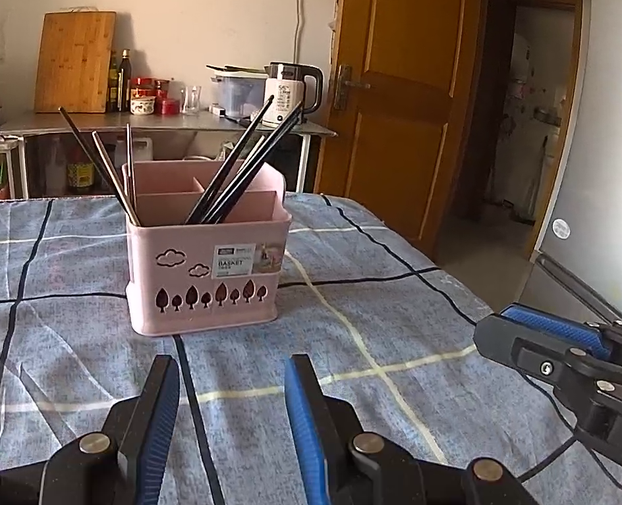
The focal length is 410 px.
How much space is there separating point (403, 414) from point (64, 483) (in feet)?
0.997

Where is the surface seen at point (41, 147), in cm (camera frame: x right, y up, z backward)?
(-102.6, 42.3, -128.0)

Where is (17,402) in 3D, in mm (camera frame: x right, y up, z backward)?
(-219, -117, -234)

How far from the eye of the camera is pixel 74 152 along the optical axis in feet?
4.533

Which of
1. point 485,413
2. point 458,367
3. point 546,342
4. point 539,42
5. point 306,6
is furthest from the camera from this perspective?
point 539,42

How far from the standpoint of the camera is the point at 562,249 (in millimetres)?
927

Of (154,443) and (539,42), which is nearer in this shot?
(154,443)

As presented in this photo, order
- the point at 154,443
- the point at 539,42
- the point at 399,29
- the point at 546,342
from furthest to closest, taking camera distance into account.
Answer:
the point at 539,42 → the point at 399,29 → the point at 546,342 → the point at 154,443

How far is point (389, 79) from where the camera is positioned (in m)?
1.592

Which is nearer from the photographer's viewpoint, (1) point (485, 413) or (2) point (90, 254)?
(1) point (485, 413)

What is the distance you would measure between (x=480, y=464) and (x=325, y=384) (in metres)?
0.273

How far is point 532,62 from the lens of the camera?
312.6 centimetres

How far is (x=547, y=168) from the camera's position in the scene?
11.647 ft

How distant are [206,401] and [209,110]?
157.7 cm

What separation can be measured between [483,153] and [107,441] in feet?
11.527

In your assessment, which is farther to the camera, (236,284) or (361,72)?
(361,72)

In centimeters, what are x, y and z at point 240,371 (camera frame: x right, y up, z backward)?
(-5.8, -10.2, -33.2)

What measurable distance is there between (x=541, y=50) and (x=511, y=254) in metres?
1.909

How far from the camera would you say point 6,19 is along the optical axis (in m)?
1.102

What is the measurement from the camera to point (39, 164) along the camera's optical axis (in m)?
1.292

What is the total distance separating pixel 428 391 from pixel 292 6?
1797 millimetres

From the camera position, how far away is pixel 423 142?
1.819 meters

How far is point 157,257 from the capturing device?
0.324 meters
